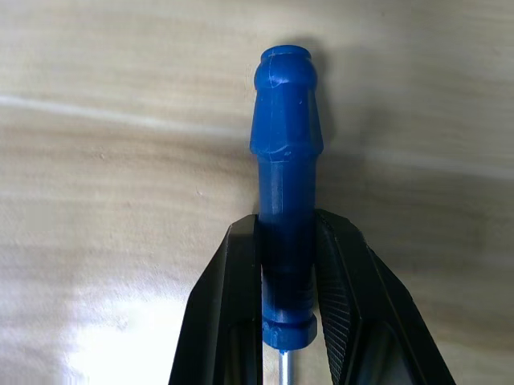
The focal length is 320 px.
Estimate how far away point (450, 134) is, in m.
0.105
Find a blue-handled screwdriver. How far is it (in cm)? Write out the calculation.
Location: (287, 241)
Edge pixels: (286, 46), (286, 350)
Size in the image = 350 - 46 = 304 px
Physical size ≈ 8.8 cm
Distance = focal length * physical size / size in the image = 320 * 8.8 / 304 = 9.3 cm
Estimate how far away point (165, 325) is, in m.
0.108
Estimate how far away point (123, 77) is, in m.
0.110
